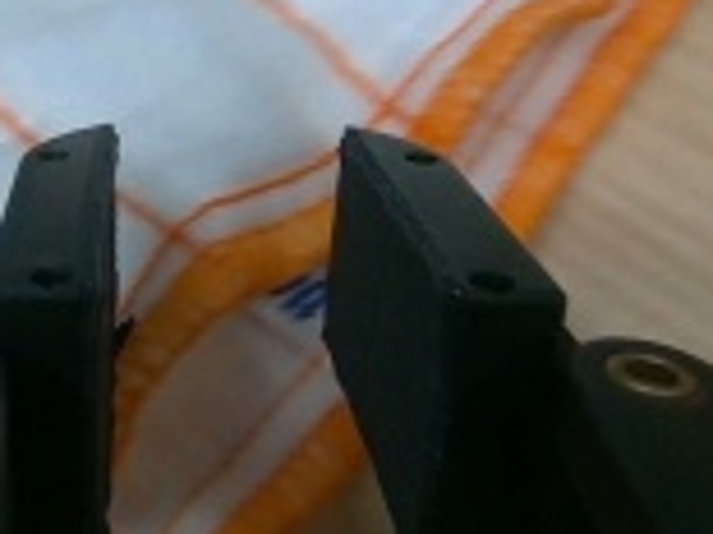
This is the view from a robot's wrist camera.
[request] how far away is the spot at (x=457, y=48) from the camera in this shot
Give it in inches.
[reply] Around 5.8 inches.
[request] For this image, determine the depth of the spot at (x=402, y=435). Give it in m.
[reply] Depth: 0.084 meters.
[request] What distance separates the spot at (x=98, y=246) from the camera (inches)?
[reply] I'd say 3.1 inches.
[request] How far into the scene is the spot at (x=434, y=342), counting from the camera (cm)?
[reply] 7.7 centimeters.
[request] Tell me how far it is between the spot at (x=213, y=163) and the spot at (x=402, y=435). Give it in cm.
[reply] It's about 5.4 centimeters.
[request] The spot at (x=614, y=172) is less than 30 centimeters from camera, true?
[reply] yep
